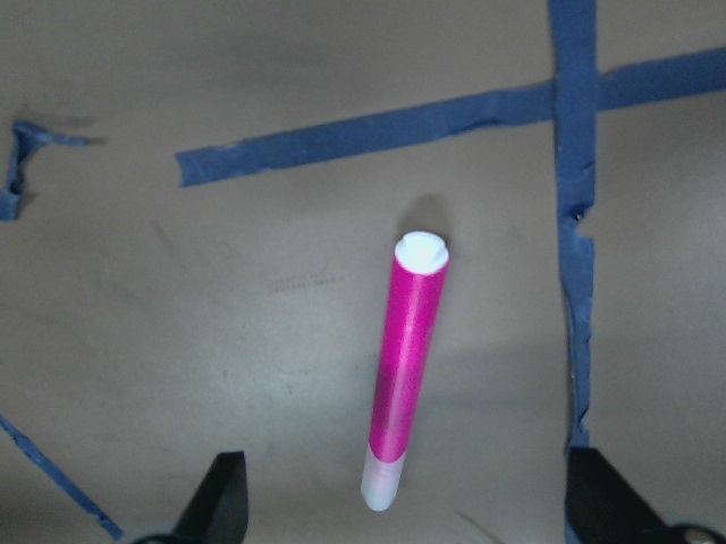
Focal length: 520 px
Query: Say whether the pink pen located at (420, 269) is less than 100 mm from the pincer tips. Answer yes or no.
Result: Yes
